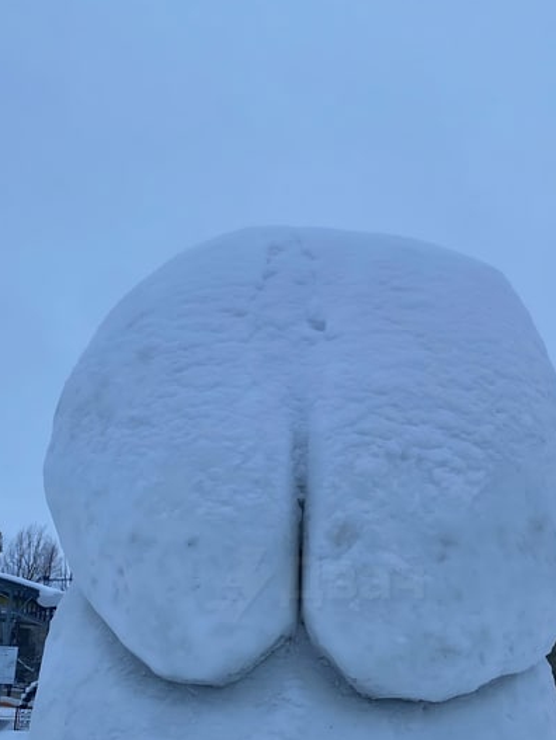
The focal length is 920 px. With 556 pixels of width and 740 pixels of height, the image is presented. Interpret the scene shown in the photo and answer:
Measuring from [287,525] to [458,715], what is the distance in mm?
386

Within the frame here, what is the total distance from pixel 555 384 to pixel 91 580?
0.84 m

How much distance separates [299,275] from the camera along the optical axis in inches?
63.2

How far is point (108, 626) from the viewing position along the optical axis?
1.49 meters

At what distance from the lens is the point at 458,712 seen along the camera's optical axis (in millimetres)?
1359

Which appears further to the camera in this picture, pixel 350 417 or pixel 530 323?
pixel 530 323

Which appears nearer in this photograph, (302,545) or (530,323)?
(302,545)

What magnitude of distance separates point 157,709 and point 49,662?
12.6 inches

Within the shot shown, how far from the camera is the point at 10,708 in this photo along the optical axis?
23.3 metres

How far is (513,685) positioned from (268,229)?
0.91 meters

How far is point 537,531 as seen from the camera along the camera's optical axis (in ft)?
4.55

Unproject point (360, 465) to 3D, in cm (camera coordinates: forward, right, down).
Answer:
(133, 12, 14)

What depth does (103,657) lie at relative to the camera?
1.46 meters

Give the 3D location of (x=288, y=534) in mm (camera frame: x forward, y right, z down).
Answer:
(1333, 16, 238)

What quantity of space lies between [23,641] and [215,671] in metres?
33.7

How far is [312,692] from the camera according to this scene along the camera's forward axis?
133 cm

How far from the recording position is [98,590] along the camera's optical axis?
143 cm

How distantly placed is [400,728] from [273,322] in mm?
655

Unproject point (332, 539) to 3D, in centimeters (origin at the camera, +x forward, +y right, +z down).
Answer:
(131, 8, 24)

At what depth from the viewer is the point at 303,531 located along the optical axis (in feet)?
4.42
